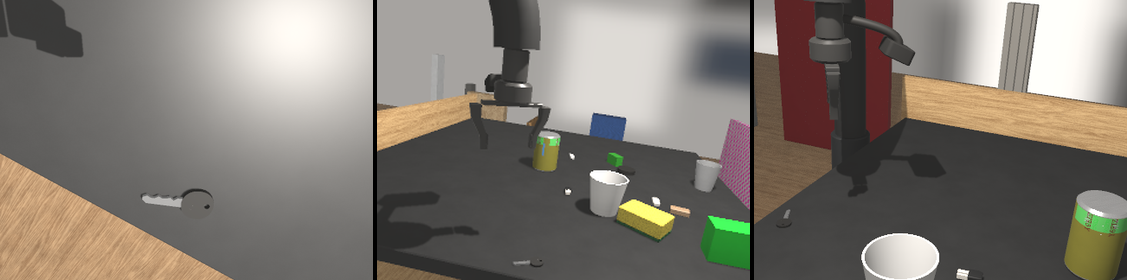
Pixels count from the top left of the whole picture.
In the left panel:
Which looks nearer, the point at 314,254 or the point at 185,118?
the point at 185,118

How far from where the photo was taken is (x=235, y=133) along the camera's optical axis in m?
0.287

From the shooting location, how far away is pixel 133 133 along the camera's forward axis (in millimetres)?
282

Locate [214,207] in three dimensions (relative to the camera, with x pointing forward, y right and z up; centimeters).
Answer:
(31.1, 2.0, -4.8)

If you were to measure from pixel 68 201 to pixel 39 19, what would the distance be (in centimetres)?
113.4

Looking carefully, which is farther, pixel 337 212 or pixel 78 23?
pixel 337 212

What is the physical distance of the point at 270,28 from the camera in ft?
0.849

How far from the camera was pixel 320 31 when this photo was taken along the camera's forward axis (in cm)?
26.2

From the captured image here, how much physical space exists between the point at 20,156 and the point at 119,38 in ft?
0.342

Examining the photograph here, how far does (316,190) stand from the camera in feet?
1.018

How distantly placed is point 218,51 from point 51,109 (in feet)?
0.366

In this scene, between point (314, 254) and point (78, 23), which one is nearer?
point (78, 23)

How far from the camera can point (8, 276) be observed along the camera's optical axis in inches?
56.10

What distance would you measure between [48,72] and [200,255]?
0.174m

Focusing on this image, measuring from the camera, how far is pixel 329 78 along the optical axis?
0.902 feet

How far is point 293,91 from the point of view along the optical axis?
27.7 centimetres

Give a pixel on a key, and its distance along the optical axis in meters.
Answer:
(186, 202), 0.303 meters

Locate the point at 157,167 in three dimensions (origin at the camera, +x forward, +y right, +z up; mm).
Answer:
(294, -20, -19)
